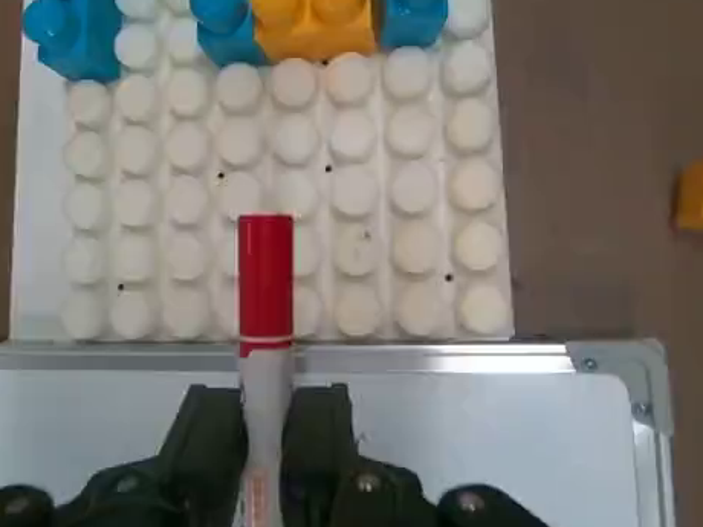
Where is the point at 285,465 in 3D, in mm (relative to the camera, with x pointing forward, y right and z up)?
(112, -13, -38)

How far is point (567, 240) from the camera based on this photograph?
33.3cm

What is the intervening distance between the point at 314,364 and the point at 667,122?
0.232m

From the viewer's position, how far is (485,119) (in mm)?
304

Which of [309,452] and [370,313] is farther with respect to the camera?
[370,313]

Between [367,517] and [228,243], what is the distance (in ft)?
0.788

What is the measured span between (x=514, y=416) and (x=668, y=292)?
108 mm

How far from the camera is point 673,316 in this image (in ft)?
1.067

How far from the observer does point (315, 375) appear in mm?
317

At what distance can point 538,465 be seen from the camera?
0.995 ft

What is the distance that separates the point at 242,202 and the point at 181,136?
0.053m

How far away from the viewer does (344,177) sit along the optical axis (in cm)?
31.2

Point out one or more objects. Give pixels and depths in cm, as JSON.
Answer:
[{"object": "pen", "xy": [265, 315], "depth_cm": 12.7}]

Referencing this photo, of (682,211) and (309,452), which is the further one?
(682,211)

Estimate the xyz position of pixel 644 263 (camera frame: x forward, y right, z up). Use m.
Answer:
(0.328, 0.156, 0.000)

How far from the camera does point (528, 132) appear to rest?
0.339 m

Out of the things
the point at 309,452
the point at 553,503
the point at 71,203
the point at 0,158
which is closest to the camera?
the point at 309,452

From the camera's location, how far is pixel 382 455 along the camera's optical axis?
0.312m
